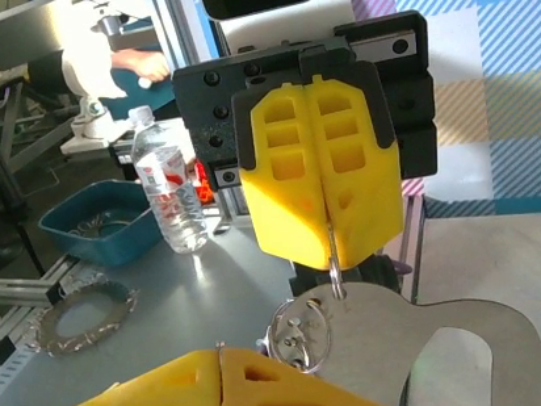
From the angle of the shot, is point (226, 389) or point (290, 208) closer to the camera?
point (226, 389)

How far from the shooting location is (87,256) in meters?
0.812

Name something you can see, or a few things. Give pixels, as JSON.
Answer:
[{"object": "hanging keyring", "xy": [300, 337]}]

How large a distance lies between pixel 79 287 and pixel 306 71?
2.246 feet

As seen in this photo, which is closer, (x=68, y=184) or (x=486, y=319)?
(x=486, y=319)

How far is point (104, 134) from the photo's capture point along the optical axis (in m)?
1.322

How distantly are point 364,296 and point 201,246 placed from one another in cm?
65.1

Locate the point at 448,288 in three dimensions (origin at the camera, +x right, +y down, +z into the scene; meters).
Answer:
(0.192, 0.093, 0.590)

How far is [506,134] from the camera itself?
2.250ft

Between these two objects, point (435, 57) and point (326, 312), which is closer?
point (326, 312)

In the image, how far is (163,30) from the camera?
0.717 metres

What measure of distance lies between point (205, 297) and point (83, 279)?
0.238 metres

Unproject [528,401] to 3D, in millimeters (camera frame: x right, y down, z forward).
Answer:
(88, 68, 190)

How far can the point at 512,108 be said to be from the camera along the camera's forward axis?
666 millimetres

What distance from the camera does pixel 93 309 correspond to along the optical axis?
71.1 cm

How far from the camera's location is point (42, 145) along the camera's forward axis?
3840mm

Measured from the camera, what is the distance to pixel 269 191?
0.159m

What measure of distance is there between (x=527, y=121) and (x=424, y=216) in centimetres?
18.4
